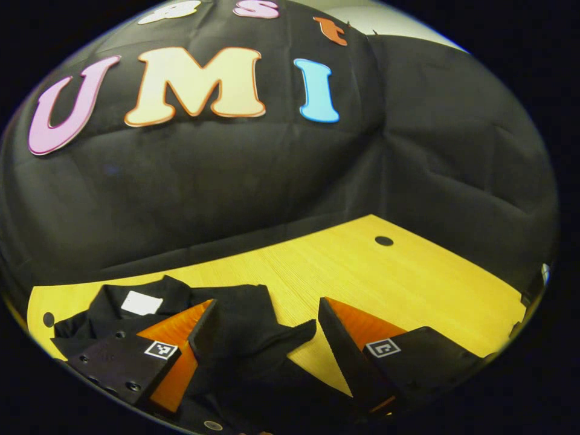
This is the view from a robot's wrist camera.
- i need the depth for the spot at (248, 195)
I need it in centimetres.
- 50.0 cm or so.
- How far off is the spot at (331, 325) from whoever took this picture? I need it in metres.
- 0.104 m.
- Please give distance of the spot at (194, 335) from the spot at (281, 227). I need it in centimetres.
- ~53.4 cm
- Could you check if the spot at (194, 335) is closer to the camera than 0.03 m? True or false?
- false
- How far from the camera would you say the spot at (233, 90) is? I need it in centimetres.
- Approximately 36.4 cm.
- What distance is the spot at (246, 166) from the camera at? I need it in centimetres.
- Looks like 46.5 cm.
